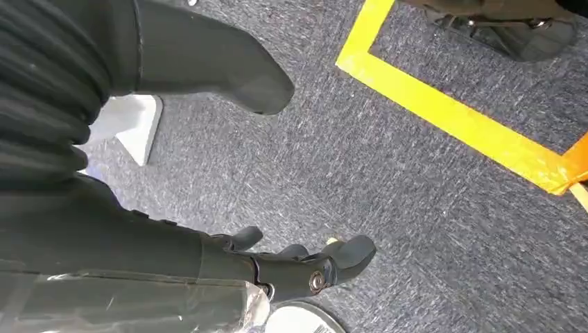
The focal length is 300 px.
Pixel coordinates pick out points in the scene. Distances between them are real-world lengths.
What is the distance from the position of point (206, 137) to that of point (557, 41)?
93.9cm

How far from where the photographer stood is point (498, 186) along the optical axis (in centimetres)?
58.2

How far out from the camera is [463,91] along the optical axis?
1.946 feet

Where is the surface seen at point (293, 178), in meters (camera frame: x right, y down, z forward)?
(-0.002, 0.029, 0.864)

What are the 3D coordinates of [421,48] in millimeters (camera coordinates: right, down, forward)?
(267, -252, 624)

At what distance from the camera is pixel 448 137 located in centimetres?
62.1

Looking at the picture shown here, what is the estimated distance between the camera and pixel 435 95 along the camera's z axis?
0.622 meters

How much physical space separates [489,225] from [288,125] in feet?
1.748

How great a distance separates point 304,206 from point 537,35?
61.8 centimetres

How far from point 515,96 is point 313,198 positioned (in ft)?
1.662

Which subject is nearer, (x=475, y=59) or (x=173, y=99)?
(x=475, y=59)

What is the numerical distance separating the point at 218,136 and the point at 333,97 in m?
0.454

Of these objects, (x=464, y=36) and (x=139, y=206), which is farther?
(x=139, y=206)

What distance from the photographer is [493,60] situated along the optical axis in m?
0.556

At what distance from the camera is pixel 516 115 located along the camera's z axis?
21.62 inches

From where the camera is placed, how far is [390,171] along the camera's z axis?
2.299ft

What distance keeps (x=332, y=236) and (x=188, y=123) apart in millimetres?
673

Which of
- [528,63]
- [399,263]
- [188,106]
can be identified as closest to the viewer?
[528,63]

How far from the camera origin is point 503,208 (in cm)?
58.4

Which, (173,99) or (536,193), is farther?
(173,99)

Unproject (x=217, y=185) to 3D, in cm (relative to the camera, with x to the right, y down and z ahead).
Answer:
(-27.3, 6.0, 106.5)

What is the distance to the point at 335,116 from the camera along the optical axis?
75.9 cm

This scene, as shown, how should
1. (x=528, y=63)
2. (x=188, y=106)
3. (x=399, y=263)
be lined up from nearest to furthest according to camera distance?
(x=528, y=63) < (x=399, y=263) < (x=188, y=106)
